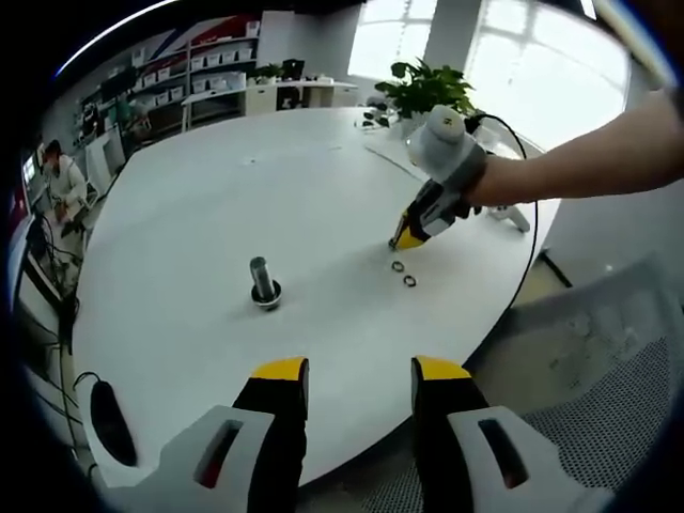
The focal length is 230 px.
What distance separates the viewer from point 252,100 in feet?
7.15

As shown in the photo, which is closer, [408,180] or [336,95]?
[408,180]

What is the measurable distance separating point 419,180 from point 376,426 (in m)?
0.54

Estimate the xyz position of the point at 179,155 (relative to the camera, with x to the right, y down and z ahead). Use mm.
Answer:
(-580, -342, 517)

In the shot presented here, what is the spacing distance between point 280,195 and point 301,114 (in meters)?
0.73

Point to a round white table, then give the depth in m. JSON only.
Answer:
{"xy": [214, 214], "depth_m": 0.349}

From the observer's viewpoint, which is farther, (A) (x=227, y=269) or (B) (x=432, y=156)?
(A) (x=227, y=269)

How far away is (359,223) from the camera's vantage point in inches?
14.96

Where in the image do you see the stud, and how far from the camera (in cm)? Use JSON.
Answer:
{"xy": [263, 280], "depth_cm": 22.1}

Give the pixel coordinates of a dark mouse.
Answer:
(109, 422)

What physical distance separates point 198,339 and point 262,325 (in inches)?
3.34

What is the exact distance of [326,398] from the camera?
19.6cm

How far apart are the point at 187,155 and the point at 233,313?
24.35 inches

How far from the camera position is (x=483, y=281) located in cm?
33.5

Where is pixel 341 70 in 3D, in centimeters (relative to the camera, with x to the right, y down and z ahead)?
(-28.8, -393.6, 348.6)

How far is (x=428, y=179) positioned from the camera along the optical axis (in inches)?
21.86

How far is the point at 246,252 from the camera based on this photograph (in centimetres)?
30.3

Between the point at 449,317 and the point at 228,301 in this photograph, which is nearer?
the point at 228,301

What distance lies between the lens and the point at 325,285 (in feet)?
0.94

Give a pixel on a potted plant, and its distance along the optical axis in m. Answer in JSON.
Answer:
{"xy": [428, 88], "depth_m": 0.669}

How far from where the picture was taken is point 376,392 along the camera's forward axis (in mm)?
206
